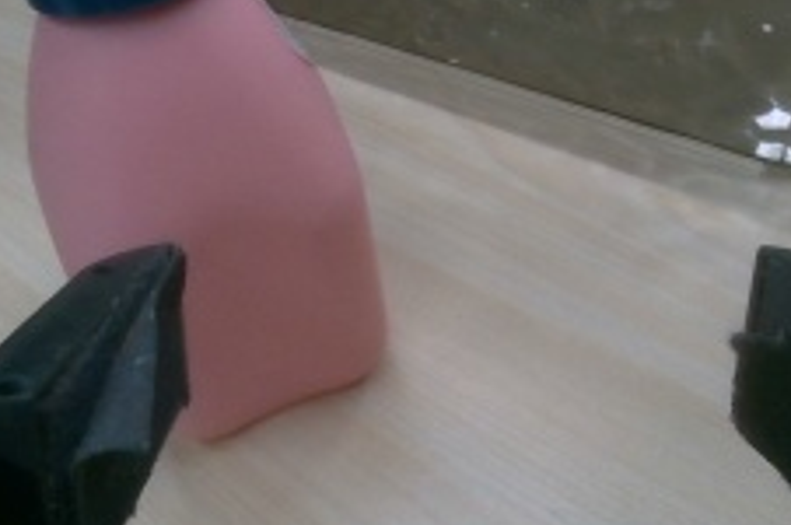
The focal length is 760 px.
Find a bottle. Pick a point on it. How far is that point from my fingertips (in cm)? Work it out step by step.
Where the fingertips would meet: pixel (451, 278), depth ≈ 11.2 cm
Bottle: pixel (187, 138), depth ≈ 14.5 cm
Ahead = object depth - fingertip depth = 14.5 - 11.2 = 3.3 cm
Right of the fingertips ≈ -4.8 cm
Down from the fingertips ≈ -2.5 cm
Straight-line distance = sqrt(ahead^2 + right^2 + down^2) = sqrt(3.3^2 + (-4.8)^2 + (-2.5)^2) = 6.3 cm
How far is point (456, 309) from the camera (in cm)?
22.2
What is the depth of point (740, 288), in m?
0.216
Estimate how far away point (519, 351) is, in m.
0.209
